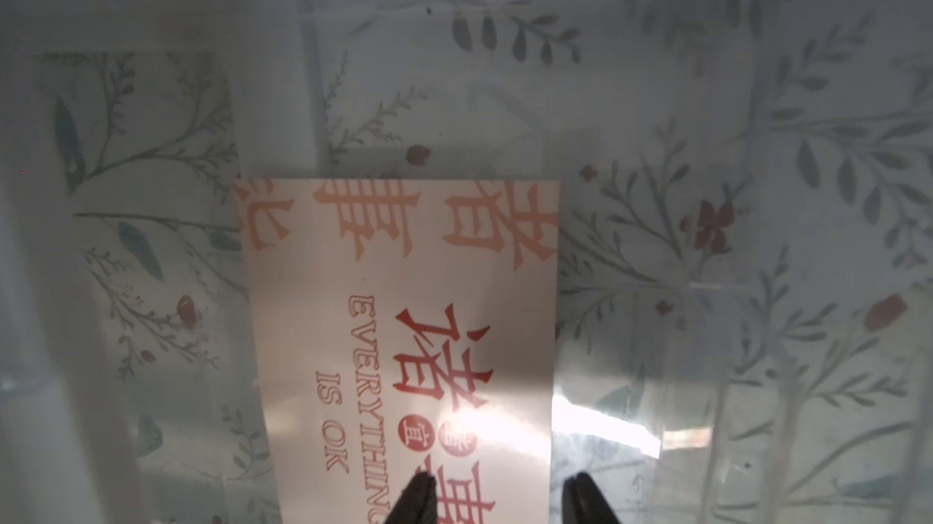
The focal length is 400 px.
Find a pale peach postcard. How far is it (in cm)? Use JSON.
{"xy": [402, 274], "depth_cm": 11.6}
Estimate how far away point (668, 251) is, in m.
0.11
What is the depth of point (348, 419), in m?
0.13
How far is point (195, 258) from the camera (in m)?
0.14
